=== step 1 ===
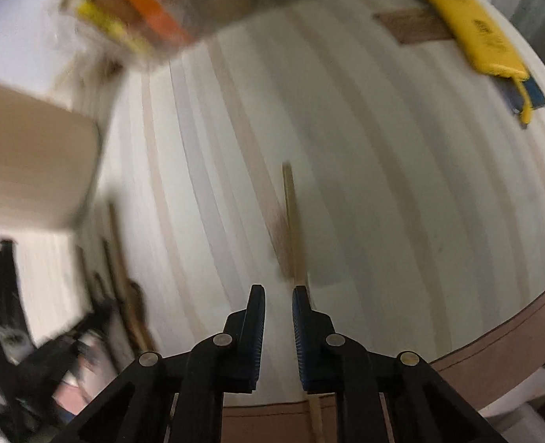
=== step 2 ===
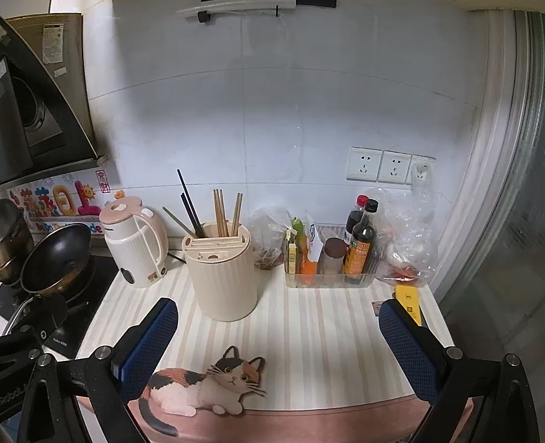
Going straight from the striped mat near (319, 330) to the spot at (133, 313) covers 487 millimetres.
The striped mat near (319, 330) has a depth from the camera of 526 millimetres.
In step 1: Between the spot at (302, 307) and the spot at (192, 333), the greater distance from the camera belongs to the spot at (192, 333).
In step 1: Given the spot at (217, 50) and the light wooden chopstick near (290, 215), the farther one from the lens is the spot at (217, 50).
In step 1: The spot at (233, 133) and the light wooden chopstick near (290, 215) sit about 77 millimetres from each other.
